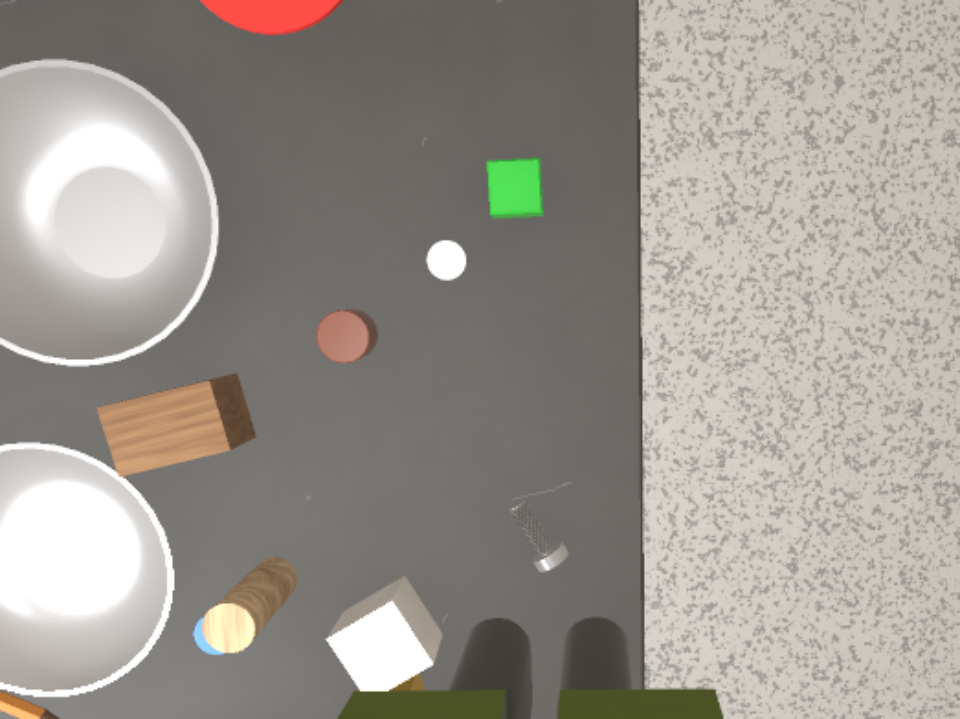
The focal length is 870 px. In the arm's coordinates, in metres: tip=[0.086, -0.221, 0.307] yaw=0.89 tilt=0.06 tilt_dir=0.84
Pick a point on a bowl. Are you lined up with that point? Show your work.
Bowl: pixel (87, 213)
Where the gripper would land: (546, 418)
Error right in the image ≈ -0.232 m
Error up in the image ≈ 0.113 m
Image right, in the arm's axes = (cos(yaw), sin(yaw)) = (cos(0.89), sin(0.89)) = (0.629, 0.777)
Image up, in the arm's axes = (-sin(yaw), cos(yaw)) = (-0.777, 0.629)
Move = error right × image right + error up × image up = -0.232 × (0.629, 0.777) + 0.113 × (-0.777, 0.629) = (-0.234, -0.109) m
Goal = tip + move = (0.086, -0.221) + (-0.234, -0.109) = (-0.148, -0.330) m
Distance to move = √((-0.234)² + (-0.109)²) = 0.258 m
Lined up (within 0.02 m)? 0.258 ≥ 0.02, so no
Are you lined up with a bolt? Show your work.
Bolt: pixel (538, 538)
Where the gripper would land: (546, 418)
Error right in the image ≈ -0.006 m
Error up in the image ≈ -0.063 m
Image right, in the arm's axes = (cos(yaw), sin(yaw)) = (cos(0.89), sin(0.89)) = (0.629, 0.777)
Image up, in the arm's axes = (-sin(yaw), cos(yaw)) = (-0.777, 0.629)
Move = error right × image right + error up × image up = -0.006 × (0.629, 0.777) + (-0.063) × (-0.777, 0.629) = (0.045, -0.044) m
Goal = tip + move = (0.086, -0.221) + (0.045, -0.044) = (0.131, -0.265) m
Distance to move = √(0.045² + (-0.044)²) = 0.063 m
Lined up (within 0.02 m)? 0.063 ≥ 0.02, so no
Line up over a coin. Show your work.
Coin: pixel (446, 259)
Where the gripper would land: (546, 418)
Error right in the image ≈ -0.050 m
Error up in the image ≈ 0.086 m
Image right, in the arm's axes = (cos(yaw), sin(yaw)) = (cos(0.89), sin(0.89)) = (0.629, 0.777)
Image up, in the arm's axes = (-sin(yaw), cos(yaw)) = (-0.777, 0.629)
Move = error right × image right + error up × image up = -0.050 × (0.629, 0.777) + 0.086 × (-0.777, 0.629) = (-0.098, 0.015) m
Goal = tip + move = (0.086, -0.221) + (-0.098, 0.015) = (-0.012, -0.206) m
Distance to move = √((-0.098)² + 0.015²) = 0.099 m
Lined up already (within 0.02 m)? 0.099 ≥ 0.02, so no
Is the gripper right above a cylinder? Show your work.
Cylinder: pixel (347, 336)
Where the gripper would land: (546, 418)
Error right in the image ≈ -0.099 m
Error up in the image ≈ 0.048 m
Image right, in the arm's axes = (cos(yaw), sin(yaw)) = (cos(0.89), sin(0.89)) = (0.629, 0.777)
Image up, in the arm's axes = (-sin(yaw), cos(yaw)) = (-0.777, 0.629)
Move = error right × image right + error up × image up = -0.099 × (0.629, 0.777) + 0.048 × (-0.777, 0.629) = (-0.100, -0.047) m
Goal = tip + move = (0.086, -0.221) + (-0.100, -0.047) = (-0.014, -0.268) m
Distance to move = √((-0.100)² + (-0.047)²) = 0.110 m
Lined up (within 0.02 m)? 0.110 ≥ 0.02, so no
